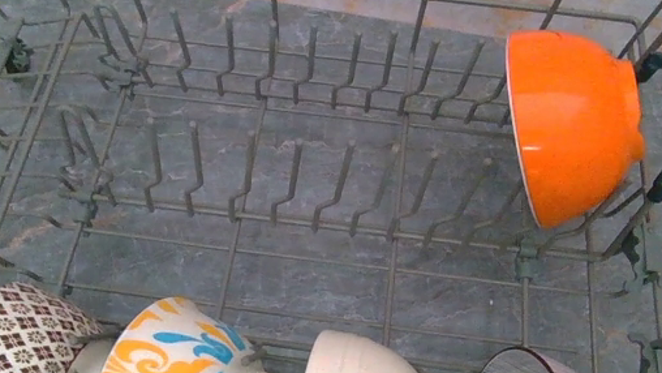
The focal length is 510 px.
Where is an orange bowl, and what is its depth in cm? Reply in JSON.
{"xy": [575, 104], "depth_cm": 26.1}
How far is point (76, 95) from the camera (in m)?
0.437
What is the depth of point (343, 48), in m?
0.460
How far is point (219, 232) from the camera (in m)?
0.389
